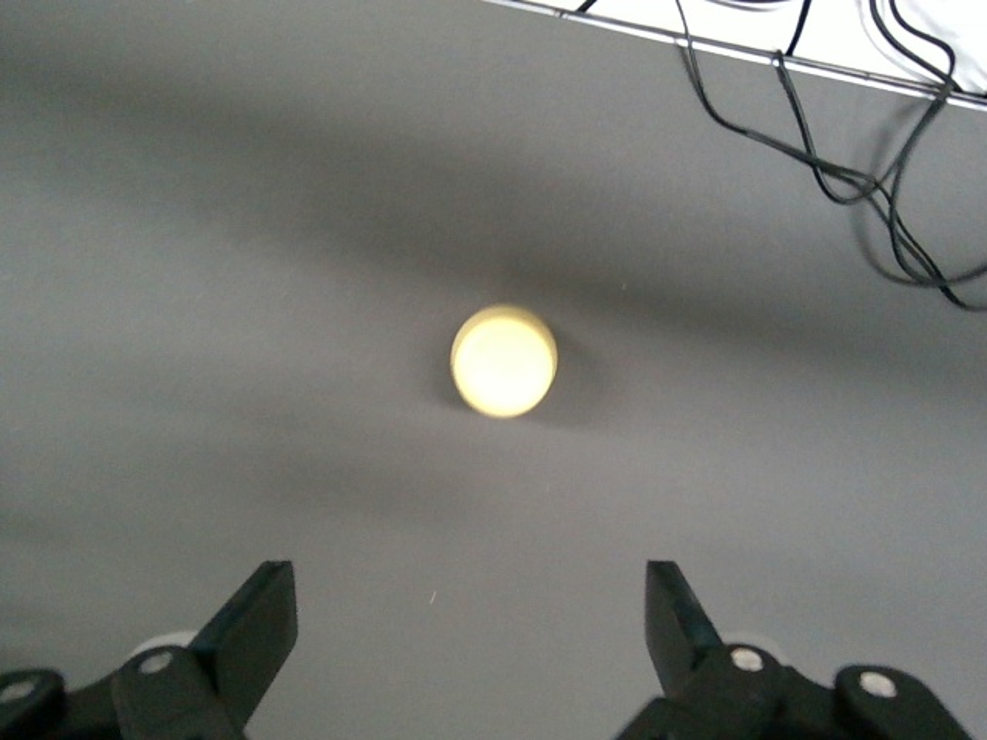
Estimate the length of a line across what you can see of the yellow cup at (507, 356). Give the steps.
Actual size: about 6.6 cm
Edges: (464, 400), (542, 322)
Size in the image = sqrt((542 - 464)^2 + (400 - 322)^2) = 110 px
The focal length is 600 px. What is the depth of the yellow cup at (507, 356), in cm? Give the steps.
Distance from the camera = focal length * actual size / size in the image = 600 * 6.6 / 110 = 36.0 cm
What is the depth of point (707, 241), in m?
0.428
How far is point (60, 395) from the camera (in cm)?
43.8
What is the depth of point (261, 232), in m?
0.427
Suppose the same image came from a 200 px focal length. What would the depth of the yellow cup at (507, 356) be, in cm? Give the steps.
Distance from the camera = focal length * actual size / size in the image = 200 * 6.6 / 110 = 12.0 cm
